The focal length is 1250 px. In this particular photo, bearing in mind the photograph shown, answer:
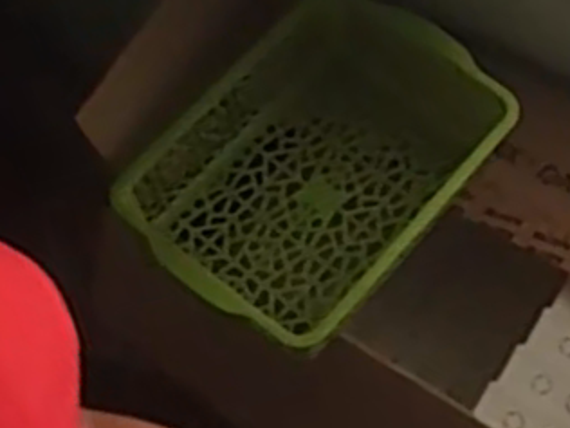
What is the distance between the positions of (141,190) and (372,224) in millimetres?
201

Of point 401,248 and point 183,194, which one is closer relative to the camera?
point 401,248

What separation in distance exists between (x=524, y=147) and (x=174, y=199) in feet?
1.03

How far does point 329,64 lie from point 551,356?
32.5 cm

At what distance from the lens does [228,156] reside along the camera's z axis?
1127 mm

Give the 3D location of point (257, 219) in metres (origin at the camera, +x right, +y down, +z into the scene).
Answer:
(-0.024, 0.005, 1.098)

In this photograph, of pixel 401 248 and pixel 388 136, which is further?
pixel 388 136

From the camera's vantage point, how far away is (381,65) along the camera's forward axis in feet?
3.67

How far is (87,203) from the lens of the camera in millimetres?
1416

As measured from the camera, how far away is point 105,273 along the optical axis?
1.44 metres

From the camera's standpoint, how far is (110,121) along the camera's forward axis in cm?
103.0

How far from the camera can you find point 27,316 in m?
0.43

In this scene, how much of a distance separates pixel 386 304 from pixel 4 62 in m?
0.60

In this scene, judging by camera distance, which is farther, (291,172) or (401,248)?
(291,172)

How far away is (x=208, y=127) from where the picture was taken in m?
1.09

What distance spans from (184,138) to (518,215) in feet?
0.98

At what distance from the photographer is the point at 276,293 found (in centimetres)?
107.0

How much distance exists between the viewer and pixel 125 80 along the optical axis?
1.02m

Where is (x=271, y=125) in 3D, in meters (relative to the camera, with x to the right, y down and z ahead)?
(-0.012, -0.080, 1.136)

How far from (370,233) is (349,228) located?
0.02 meters

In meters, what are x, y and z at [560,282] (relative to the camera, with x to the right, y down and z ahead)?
(0.237, 0.059, 1.071)
